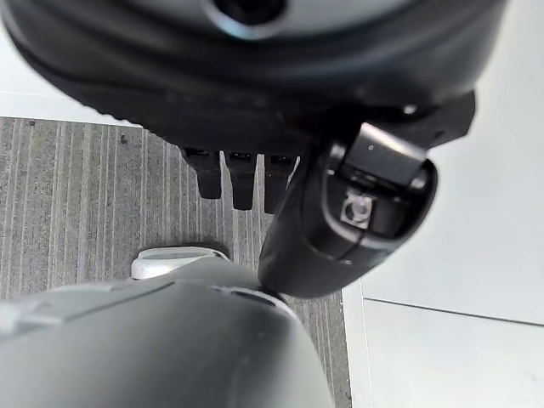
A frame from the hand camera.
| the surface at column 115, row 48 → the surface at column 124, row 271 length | 64cm. |
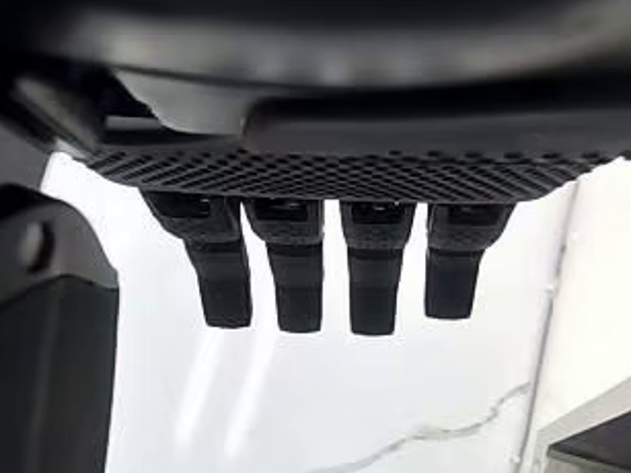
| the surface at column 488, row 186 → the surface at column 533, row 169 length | 1cm. |
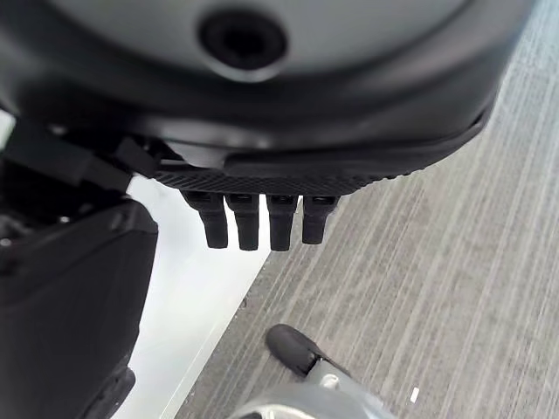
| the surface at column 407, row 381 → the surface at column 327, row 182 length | 60cm. |
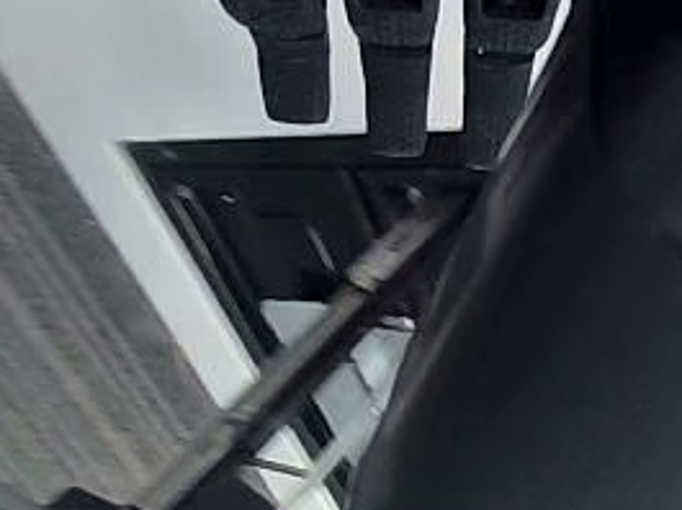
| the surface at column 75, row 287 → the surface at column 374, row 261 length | 45cm. |
